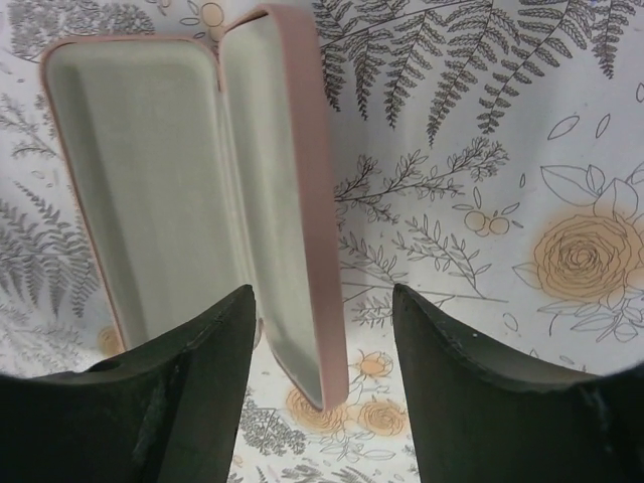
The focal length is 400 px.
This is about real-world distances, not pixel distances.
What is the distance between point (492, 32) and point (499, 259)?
0.308ft

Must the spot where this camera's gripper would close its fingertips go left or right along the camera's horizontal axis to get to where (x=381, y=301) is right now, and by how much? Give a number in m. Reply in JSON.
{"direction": "right", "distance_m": 0.031}

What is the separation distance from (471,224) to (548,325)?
6.2 cm

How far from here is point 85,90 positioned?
16.2 cm

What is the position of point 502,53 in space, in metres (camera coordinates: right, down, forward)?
(0.068, -0.074, 0.150)

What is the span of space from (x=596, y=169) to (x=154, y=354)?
170 mm

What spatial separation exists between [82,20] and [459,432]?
0.785 feet

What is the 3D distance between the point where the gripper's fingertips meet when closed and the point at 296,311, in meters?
0.077

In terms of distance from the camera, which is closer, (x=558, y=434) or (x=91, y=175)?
(x=558, y=434)

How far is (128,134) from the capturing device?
17.8 centimetres

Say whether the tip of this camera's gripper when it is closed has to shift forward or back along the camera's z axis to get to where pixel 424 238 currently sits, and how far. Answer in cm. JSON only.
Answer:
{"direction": "forward", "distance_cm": 3.7}

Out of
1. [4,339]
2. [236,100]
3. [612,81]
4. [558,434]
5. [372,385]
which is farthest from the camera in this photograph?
[4,339]

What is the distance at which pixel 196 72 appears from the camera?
186 mm

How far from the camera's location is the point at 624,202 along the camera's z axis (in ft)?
0.515

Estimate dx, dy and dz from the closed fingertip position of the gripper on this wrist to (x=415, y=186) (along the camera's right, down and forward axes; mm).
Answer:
(42, -46, 29)

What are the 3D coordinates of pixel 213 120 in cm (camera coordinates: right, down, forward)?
(-5.5, -6.2, 19.3)

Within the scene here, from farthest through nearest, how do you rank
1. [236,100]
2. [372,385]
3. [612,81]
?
[372,385] > [236,100] > [612,81]

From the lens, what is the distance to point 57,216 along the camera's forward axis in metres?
0.248

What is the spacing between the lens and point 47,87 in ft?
0.507

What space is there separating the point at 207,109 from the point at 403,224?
0.362 feet

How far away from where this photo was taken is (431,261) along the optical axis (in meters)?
0.189

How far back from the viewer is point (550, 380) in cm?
6.1

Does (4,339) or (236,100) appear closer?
(236,100)

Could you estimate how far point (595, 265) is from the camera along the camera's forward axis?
0.169m

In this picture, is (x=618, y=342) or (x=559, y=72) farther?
(x=618, y=342)

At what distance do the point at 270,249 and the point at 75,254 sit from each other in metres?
0.141

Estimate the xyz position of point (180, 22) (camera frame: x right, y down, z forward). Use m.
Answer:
(-0.067, -0.103, 0.180)
